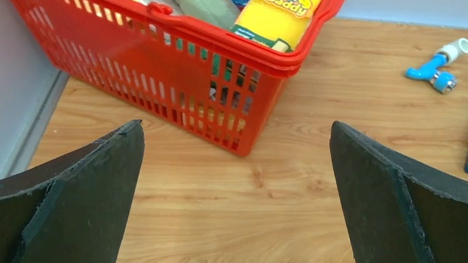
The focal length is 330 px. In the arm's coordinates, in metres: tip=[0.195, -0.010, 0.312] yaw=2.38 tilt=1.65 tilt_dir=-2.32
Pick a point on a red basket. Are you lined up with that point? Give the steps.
Red basket: at (206, 79)
Spot straight below the gripper: below the image
Error right in the image ≈ -0.024 m
Error up in the image ≈ 0.179 m
Image right, in the arm's axes = (cos(yaw), sin(yaw)) = (cos(2.38), sin(2.38)) = (-0.724, 0.690)
Image up, in the arm's axes = (-sin(yaw), cos(yaw)) = (-0.690, -0.724)
Move = error right · image right + error up · image up = -0.024 · (-0.724, 0.690) + 0.179 · (-0.690, -0.724) = (-0.106, -0.146) m
New position = tip + move = (0.195, -0.010) + (-0.106, -0.146) = (0.089, -0.156) m
Distance to move = √((-0.106)² + (-0.146)²) = 0.180 m
Lined up (within 0.02 m)? 0.180 ≥ 0.02, so no
